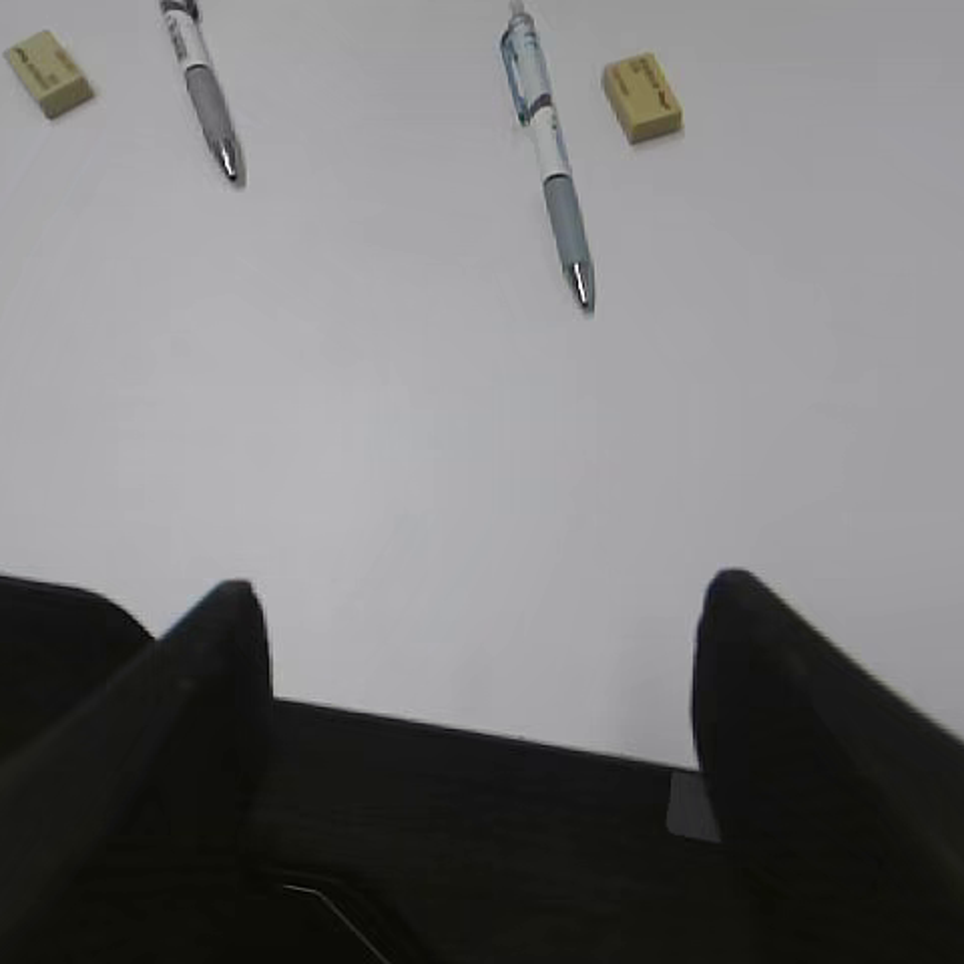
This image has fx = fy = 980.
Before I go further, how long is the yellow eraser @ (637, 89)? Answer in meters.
0.034
